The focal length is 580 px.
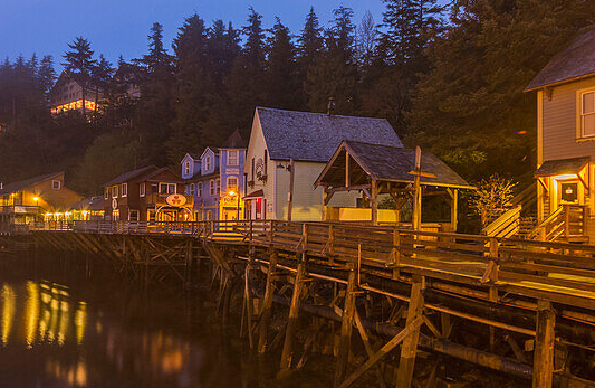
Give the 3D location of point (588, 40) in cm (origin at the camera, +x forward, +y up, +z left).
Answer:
(2043, 549, -1041)

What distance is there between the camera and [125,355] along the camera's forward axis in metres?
20.8

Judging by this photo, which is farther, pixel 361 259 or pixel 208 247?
pixel 208 247

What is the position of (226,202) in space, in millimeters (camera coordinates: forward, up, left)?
(42814, -540, 5238)

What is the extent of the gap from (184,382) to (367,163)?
9.15m

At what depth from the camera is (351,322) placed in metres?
15.1

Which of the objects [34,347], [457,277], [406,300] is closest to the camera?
[457,277]

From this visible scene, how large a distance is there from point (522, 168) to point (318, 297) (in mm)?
11894

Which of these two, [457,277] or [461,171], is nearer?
[457,277]

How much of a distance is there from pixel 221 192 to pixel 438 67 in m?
21.3

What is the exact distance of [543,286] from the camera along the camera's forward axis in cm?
1079

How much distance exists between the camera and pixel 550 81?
1934 centimetres

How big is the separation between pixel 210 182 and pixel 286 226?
2704 centimetres

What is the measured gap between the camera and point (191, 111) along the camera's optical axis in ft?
223

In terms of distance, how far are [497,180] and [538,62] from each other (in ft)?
17.7

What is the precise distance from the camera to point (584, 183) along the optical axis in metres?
18.0

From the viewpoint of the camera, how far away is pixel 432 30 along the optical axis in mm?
29556

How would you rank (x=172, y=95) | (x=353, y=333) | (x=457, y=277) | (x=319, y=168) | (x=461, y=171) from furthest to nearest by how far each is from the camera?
(x=172, y=95)
(x=319, y=168)
(x=461, y=171)
(x=353, y=333)
(x=457, y=277)

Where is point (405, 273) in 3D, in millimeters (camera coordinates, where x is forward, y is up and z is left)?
(14324, -1851, -2596)

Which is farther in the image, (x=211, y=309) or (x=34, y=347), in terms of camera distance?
(x=211, y=309)

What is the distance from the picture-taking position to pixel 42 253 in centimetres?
5912

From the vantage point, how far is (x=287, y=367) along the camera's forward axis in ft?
56.7

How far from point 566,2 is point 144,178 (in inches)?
1559
